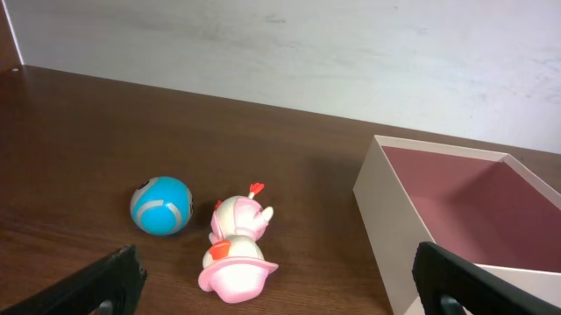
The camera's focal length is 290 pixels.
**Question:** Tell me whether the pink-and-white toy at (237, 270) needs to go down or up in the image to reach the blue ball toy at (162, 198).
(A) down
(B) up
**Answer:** (B)

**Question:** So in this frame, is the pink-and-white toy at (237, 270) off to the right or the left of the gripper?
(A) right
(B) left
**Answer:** (B)

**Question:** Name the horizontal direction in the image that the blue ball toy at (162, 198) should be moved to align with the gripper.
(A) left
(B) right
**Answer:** (B)

